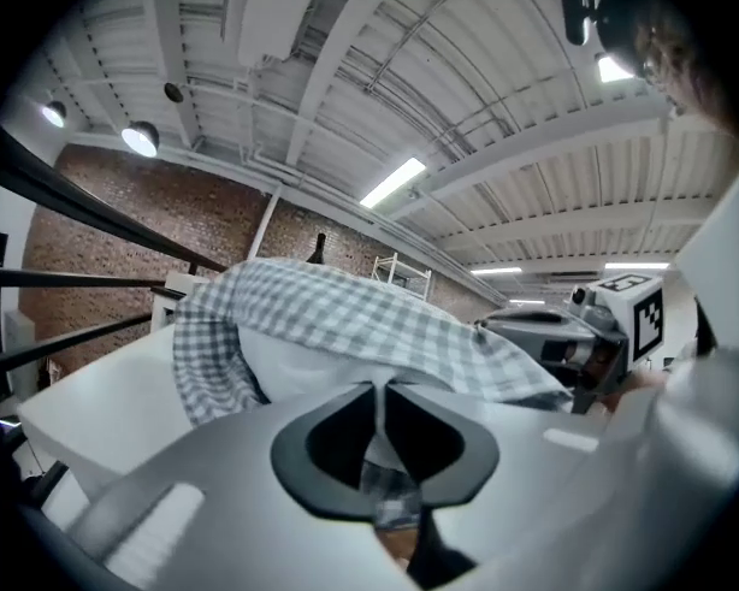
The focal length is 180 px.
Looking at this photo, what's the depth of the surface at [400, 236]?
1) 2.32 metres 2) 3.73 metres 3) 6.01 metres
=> 2) 3.73 metres
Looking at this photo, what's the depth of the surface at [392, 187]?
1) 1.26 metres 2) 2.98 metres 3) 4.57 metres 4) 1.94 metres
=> 4) 1.94 metres
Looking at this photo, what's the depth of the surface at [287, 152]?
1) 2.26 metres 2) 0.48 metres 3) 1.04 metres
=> 1) 2.26 metres
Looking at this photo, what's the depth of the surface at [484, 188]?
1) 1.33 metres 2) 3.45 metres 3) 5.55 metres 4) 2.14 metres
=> 4) 2.14 metres
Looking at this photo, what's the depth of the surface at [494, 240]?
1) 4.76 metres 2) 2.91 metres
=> 2) 2.91 metres
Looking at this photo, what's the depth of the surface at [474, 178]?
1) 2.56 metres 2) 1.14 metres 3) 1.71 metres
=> 3) 1.71 metres
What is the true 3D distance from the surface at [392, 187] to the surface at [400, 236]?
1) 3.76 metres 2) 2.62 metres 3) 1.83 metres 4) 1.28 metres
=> 3) 1.83 metres
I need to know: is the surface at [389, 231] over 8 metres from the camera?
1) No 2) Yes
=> 1) No
